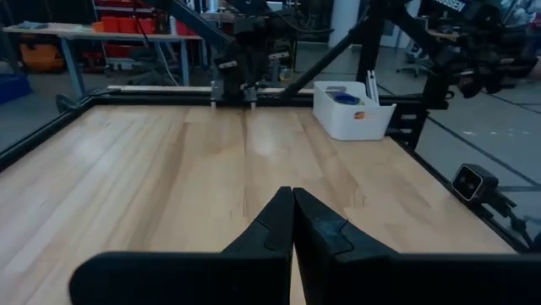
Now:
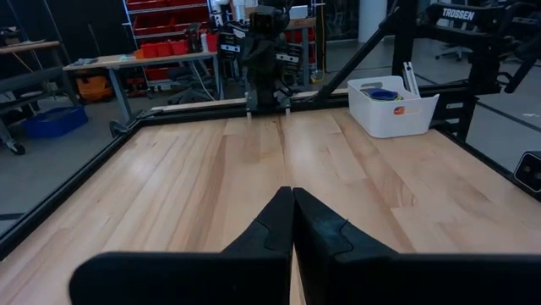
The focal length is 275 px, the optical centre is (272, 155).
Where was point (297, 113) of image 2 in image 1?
[263, 108]
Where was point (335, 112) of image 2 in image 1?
[299, 111]
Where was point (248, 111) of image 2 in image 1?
[213, 101]
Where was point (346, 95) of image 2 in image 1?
[311, 95]
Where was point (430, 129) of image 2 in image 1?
[386, 136]
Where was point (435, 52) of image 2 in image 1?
[396, 65]
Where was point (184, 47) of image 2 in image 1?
[151, 26]
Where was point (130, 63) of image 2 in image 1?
[87, 35]
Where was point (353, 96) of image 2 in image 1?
[318, 97]
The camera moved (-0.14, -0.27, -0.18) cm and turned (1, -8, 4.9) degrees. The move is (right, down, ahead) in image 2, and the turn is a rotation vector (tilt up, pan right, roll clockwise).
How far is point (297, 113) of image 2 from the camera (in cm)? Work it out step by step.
Same point in image 1: (263, 108)
Lens distortion: small
With the camera's turn undone = (263, 108) rotated by (-1, 8, -4.9) degrees = (298, 112)
Disparity in x = 298 − 297 = 1 px, too small to triangulate
Depth ≈ 75.2 cm
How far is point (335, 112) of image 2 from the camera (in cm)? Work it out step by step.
Same point in image 1: (299, 111)
Lens distortion: small
With the camera's turn undone = (299, 111) rotated by (-1, 8, -4.9) degrees = (335, 111)
Disparity in y = 111 − 112 = -1 px, too small to triangulate
Depth ≈ 73.3 cm
